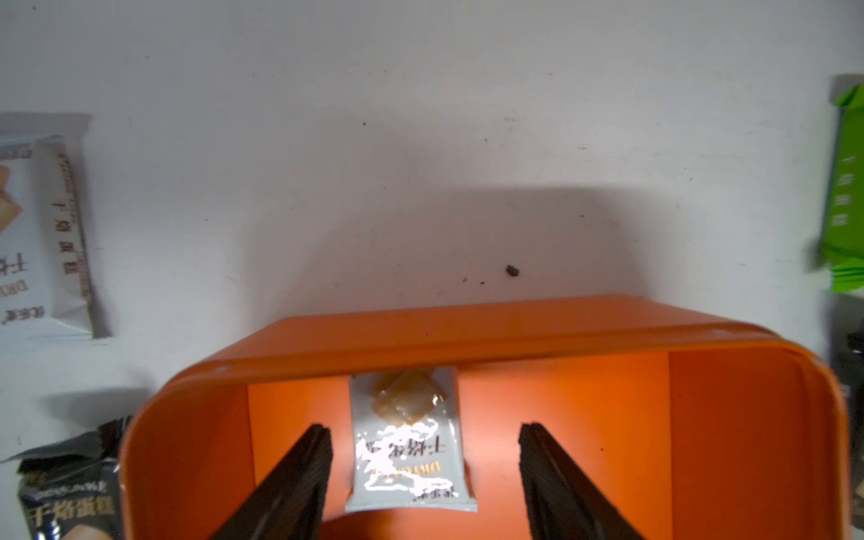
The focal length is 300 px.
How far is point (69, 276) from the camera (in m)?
0.121
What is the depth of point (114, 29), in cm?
12.4
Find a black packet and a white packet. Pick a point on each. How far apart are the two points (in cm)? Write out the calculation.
Black packet: pixel (73, 512), depth: about 11.7 cm
White packet: pixel (409, 464), depth: about 12.1 cm
Difference in the image plane: about 13.1 cm
Depth difference = 12.1 - 11.7 = 0.4 cm
Straight-line distance = sqrt(difference in the image plane^2 + depth difference^2) = sqrt(13.1^2 + 0.4^2) = 13.1 cm
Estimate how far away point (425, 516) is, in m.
0.137
